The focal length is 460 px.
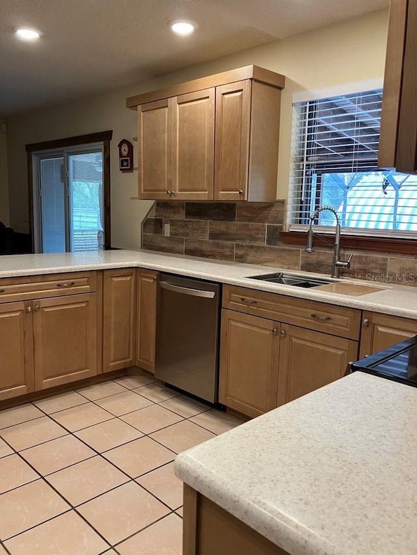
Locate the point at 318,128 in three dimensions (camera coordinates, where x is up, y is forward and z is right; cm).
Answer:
(101, 315, 75)

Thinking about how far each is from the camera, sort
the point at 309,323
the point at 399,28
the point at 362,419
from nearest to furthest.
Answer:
the point at 399,28 → the point at 362,419 → the point at 309,323

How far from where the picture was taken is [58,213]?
591 cm

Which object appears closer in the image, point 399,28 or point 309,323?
point 399,28

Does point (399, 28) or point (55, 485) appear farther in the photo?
point (55, 485)

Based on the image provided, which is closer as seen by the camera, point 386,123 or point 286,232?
point 386,123

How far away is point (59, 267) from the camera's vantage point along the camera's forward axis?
3.00 m

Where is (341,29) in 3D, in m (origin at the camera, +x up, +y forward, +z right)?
(1.56, 2.91, 0.84)

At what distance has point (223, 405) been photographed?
304 centimetres

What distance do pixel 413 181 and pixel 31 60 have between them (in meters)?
3.18

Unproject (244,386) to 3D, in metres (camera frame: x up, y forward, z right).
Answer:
(-0.65, 2.79, 0.21)

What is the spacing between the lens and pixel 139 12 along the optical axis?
2836 mm

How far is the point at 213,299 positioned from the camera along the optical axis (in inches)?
114

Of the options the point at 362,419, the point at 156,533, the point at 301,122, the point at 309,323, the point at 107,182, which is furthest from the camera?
the point at 107,182

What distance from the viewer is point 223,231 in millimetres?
3723

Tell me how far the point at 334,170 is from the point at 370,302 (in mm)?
1224

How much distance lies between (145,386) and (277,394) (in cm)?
120

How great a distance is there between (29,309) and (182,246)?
154cm

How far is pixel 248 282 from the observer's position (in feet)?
8.83

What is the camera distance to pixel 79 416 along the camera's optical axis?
291cm

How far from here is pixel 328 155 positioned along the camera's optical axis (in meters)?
3.12

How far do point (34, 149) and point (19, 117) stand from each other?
25.7 inches

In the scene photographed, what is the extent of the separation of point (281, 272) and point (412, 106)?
2729mm
